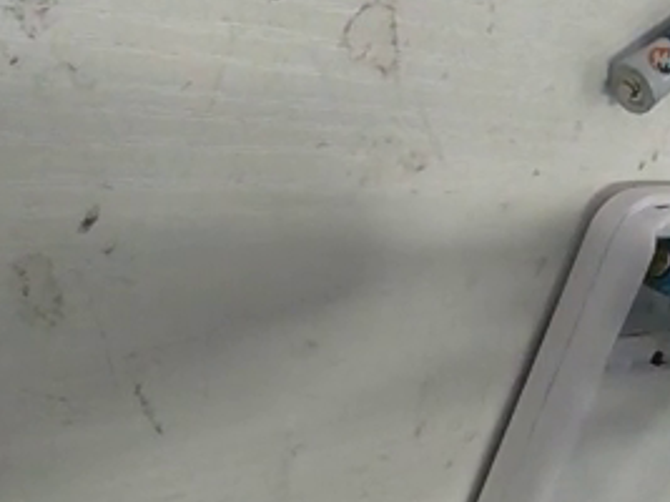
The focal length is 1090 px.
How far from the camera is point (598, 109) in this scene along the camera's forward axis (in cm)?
20.1

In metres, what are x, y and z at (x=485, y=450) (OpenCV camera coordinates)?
(0.032, 0.043, 0.230)

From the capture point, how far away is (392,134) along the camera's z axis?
6.69 inches

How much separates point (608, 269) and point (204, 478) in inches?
3.50

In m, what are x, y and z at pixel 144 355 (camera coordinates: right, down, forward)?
(-0.028, 0.015, 0.157)

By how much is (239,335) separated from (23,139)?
1.97 inches

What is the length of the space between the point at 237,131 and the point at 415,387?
73 mm

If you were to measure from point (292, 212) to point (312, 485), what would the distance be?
0.191 feet

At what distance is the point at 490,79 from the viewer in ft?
0.59

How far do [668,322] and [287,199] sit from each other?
10.1 cm

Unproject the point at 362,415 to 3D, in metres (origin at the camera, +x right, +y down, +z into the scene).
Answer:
(0.005, 0.030, 0.196)

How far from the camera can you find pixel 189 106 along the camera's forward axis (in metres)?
0.14

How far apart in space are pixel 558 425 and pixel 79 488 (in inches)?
4.03

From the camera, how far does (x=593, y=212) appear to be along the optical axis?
0.21 m

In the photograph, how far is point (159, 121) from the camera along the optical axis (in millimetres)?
142

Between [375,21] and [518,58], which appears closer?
[375,21]

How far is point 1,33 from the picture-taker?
124 mm

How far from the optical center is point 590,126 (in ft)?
0.66

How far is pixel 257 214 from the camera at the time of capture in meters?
0.16
